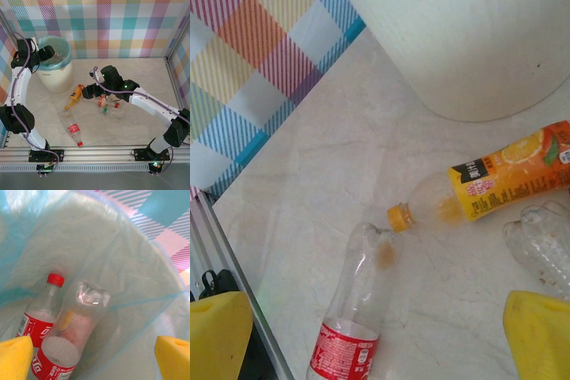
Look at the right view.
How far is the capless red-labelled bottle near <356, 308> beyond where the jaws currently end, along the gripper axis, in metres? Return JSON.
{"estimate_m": 0.196}
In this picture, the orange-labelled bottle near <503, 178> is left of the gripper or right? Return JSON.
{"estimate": "right"}
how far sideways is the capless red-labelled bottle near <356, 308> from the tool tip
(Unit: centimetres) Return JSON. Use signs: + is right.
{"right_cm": -2.1}
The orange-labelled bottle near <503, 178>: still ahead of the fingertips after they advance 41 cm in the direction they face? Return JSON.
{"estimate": false}
